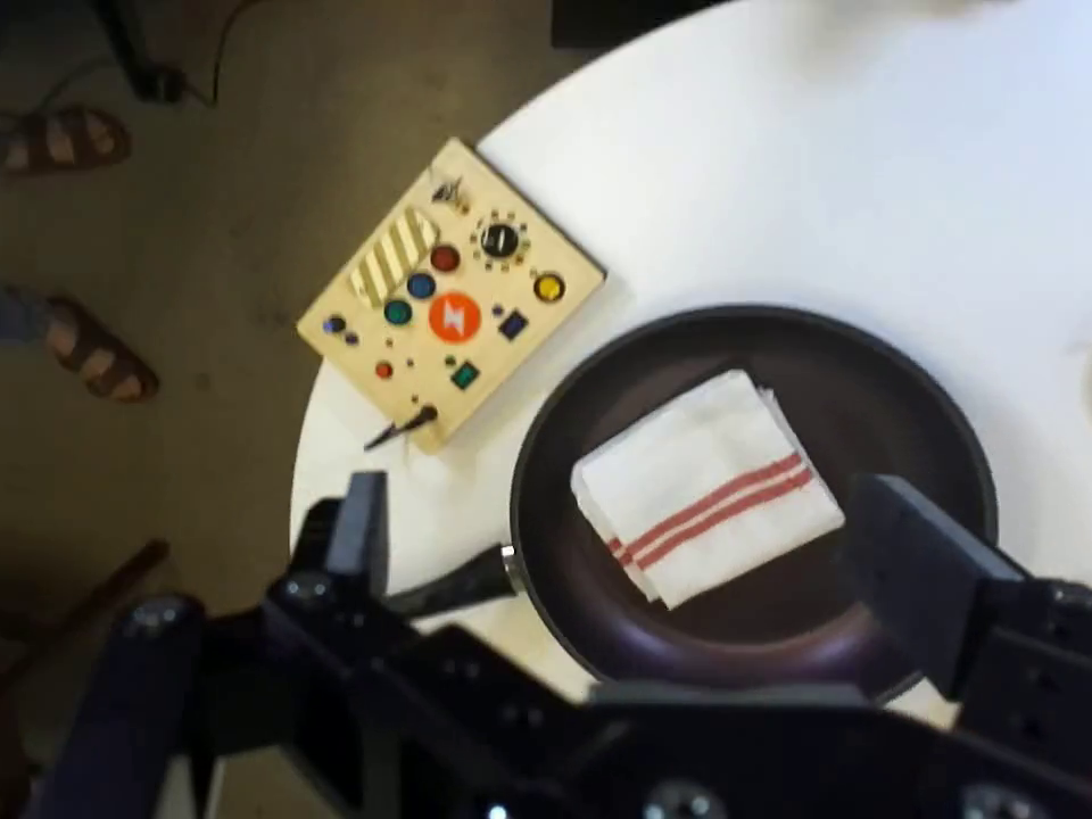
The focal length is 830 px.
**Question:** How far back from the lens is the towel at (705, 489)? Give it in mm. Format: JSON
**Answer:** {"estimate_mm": 601}

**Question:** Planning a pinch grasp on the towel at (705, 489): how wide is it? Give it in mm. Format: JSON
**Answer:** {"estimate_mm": 157}

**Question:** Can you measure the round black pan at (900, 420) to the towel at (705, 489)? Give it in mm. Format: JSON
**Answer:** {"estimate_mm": 138}

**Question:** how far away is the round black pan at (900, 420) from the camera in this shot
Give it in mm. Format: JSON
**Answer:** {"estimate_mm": 575}

